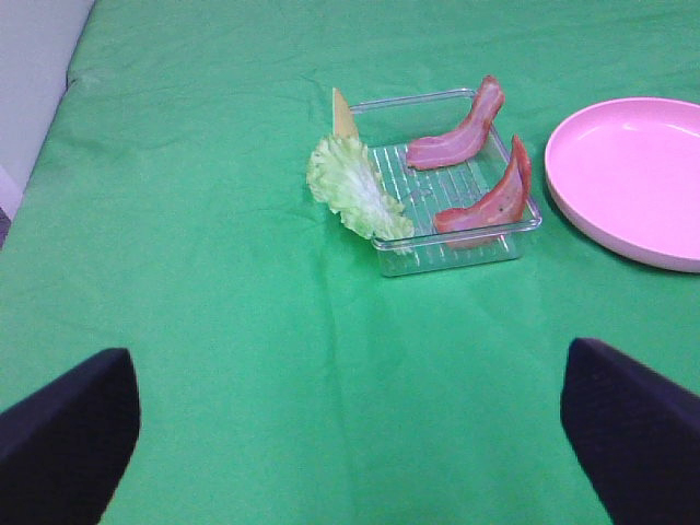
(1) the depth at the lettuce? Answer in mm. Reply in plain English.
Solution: Measured from the camera, the lettuce is 438 millimetres away.
